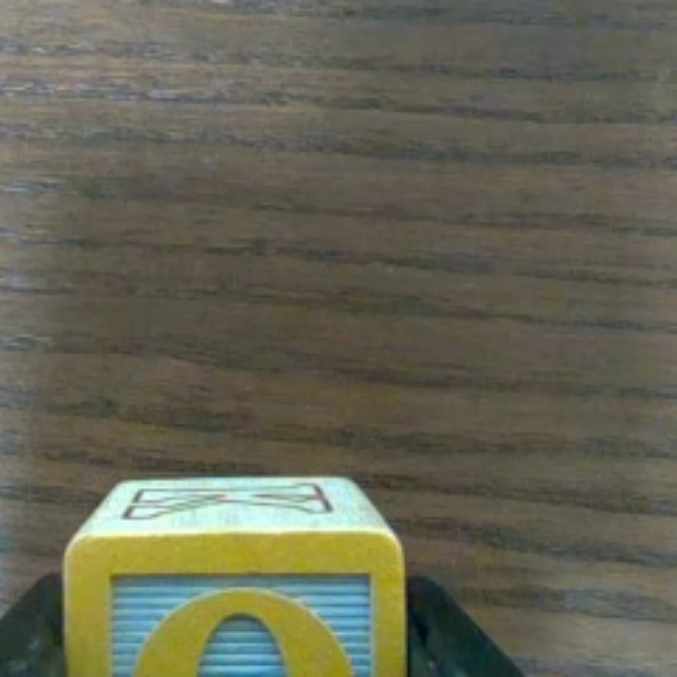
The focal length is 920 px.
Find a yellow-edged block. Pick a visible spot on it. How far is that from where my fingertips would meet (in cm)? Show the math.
Where the fingertips would meet: at (214, 630), depth ≈ 9.5 cm
Yellow-edged block: at (231, 571), depth ≈ 7.7 cm
Ahead = object depth − fingertip depth = 7.7 − 9.5 = -1.8 cm
Right of the fingertips ≈ 0.2 cm
Down from the fingertips ≈ -1.1 cm
Total distance = √(ahead² + right² + down²) = √((-1.8)² + 0.2² + (-1.1)²) = 2.1 cm
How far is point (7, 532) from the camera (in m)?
0.11
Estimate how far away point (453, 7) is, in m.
0.11
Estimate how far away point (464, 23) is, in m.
0.11
